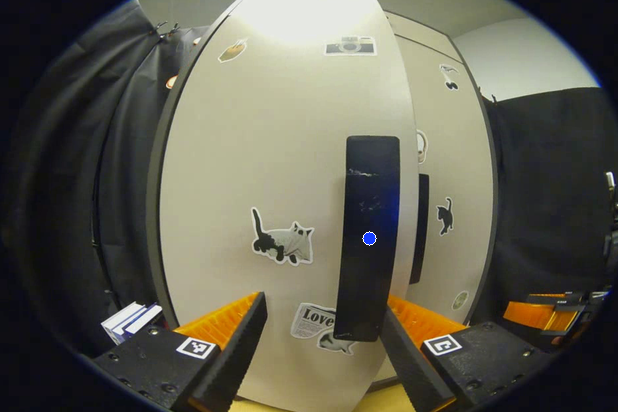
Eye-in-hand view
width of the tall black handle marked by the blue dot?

It measures about 1.2 in.

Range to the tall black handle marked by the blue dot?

Around 4.4 in.

